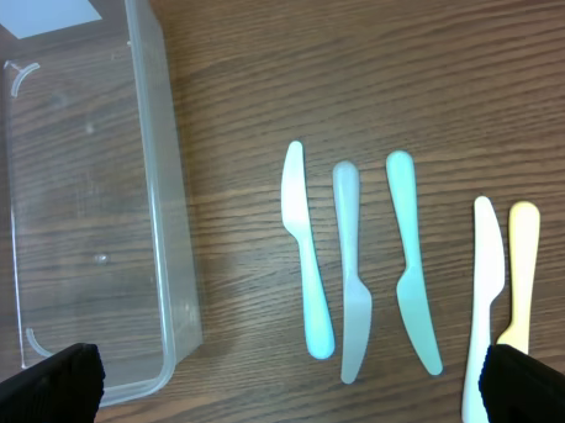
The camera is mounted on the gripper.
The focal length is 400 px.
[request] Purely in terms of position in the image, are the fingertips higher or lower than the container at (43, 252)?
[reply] Lower
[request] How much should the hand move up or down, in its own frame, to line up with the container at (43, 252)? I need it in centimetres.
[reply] Down 10.1 cm
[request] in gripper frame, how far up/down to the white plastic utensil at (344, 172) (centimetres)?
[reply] Down 3.0 cm
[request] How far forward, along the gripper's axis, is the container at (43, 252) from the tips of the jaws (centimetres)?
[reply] Approx. 23.5 cm
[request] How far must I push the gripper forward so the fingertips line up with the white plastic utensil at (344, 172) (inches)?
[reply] Approx. 9.7 in
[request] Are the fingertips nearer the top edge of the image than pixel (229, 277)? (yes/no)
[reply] No
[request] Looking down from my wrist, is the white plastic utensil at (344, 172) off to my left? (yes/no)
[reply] No
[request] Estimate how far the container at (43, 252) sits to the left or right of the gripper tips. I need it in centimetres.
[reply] Left 21.5 cm
